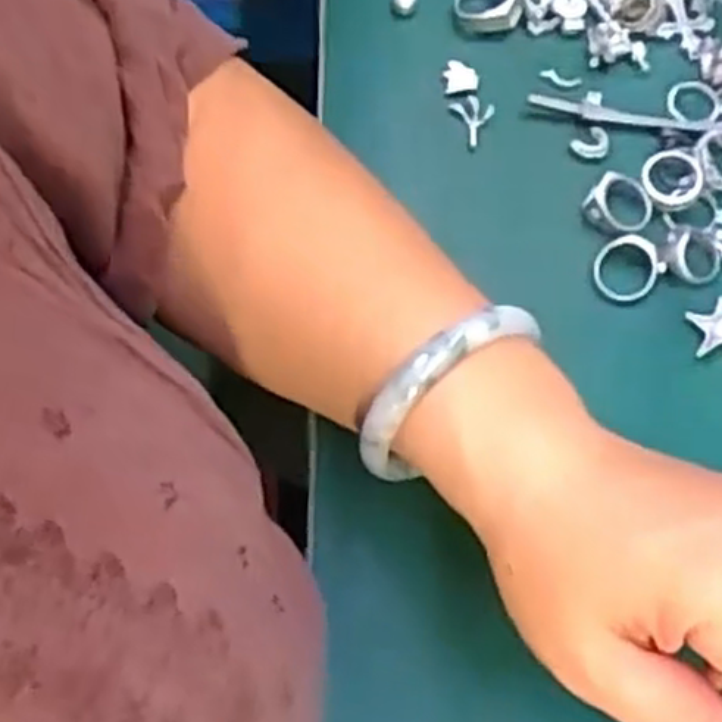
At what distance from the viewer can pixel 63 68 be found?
293 mm

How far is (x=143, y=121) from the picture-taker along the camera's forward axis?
0.316 m

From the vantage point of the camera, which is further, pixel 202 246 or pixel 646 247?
pixel 646 247

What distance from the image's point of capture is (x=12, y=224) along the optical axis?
23.8 centimetres

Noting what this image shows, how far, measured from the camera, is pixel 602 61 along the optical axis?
436 mm

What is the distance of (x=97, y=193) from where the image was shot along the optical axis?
11.93 inches

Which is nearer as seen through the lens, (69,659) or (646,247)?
(69,659)

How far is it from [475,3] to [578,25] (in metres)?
0.044

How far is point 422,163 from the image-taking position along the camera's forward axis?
1.393 feet

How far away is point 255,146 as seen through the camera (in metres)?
0.350

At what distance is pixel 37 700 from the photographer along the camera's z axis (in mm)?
208

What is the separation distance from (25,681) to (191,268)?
161 millimetres

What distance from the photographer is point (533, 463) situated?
289 millimetres

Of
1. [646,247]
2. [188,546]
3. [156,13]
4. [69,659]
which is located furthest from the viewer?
[646,247]

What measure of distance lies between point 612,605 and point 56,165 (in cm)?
18.4

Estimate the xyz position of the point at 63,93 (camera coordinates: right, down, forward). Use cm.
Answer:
(-8.0, -7.2, 29.0)

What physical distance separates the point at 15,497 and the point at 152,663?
0.047 m

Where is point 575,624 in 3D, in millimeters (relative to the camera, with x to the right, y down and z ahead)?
(55, 68, 273)

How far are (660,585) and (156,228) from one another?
179mm

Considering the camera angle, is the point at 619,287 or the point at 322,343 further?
the point at 619,287

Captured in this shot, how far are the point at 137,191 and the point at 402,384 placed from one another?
0.098 meters

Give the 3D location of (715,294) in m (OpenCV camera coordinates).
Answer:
(0.133, -0.025, 0.398)

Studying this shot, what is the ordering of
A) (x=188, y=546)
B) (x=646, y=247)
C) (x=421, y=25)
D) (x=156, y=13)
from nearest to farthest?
(x=188, y=546)
(x=156, y=13)
(x=646, y=247)
(x=421, y=25)
